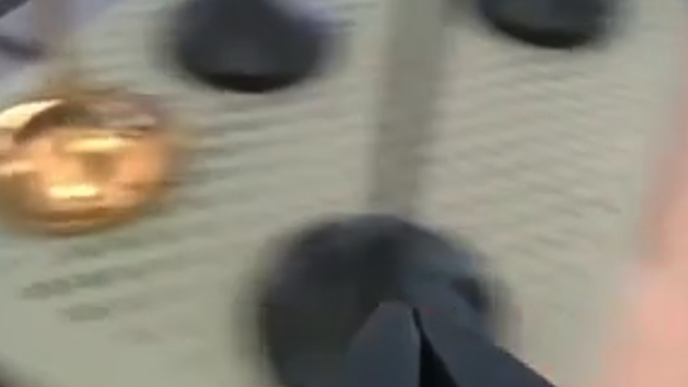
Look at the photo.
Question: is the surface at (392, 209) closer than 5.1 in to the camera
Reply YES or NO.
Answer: NO

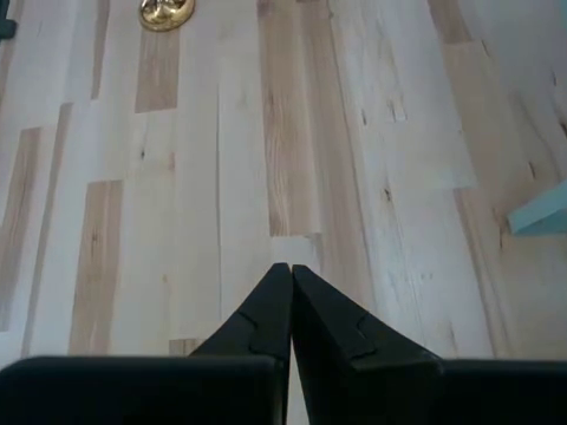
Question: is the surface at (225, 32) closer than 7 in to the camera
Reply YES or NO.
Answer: NO

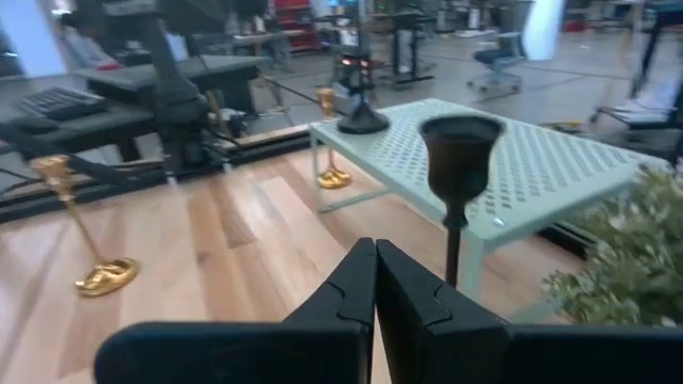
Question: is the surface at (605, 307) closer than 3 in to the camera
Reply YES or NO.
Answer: NO

